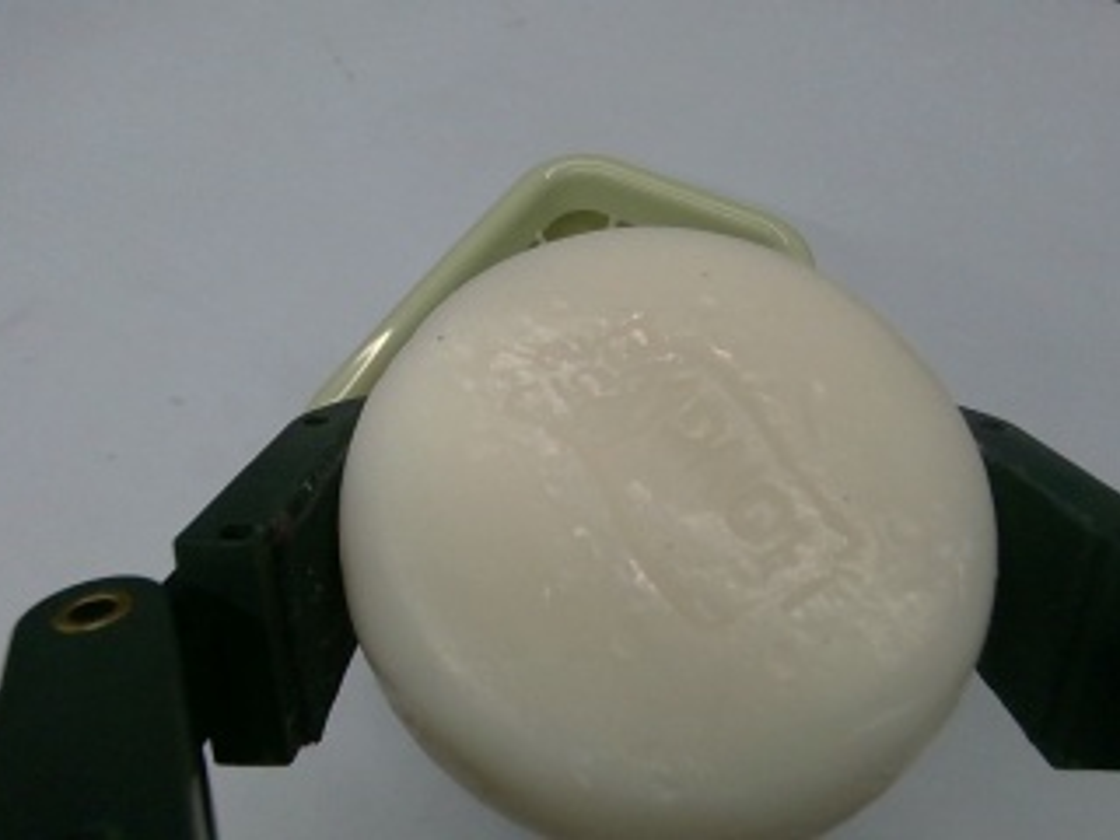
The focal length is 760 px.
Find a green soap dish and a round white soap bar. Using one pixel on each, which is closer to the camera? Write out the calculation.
Green soap dish: pixel (582, 194), depth ≈ 21.3 cm
Round white soap bar: pixel (666, 516), depth ≈ 6.9 cm
Comparison: 6.9 < 21.3
Answer: round white soap bar
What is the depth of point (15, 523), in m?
0.20
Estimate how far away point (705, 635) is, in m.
0.07
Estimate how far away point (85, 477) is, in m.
0.20
